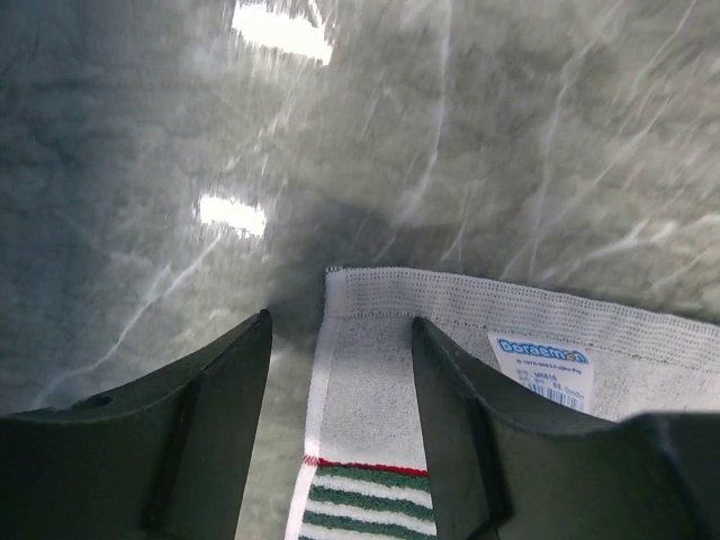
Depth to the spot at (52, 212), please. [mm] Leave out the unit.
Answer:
140
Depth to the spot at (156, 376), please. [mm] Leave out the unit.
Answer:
92
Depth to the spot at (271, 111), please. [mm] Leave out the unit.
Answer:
124
